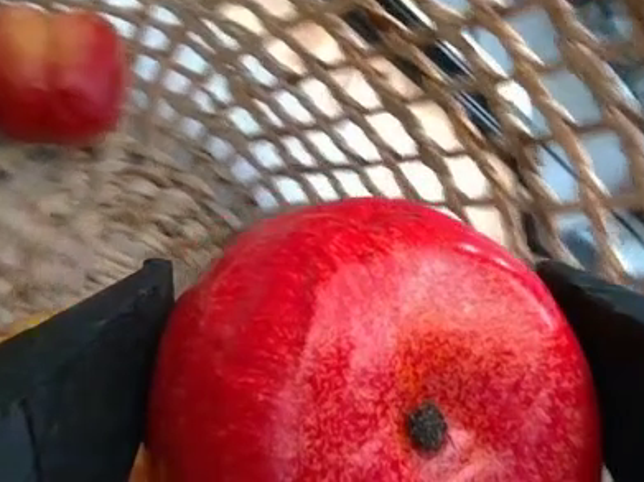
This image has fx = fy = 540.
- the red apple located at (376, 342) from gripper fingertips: 0.03 m
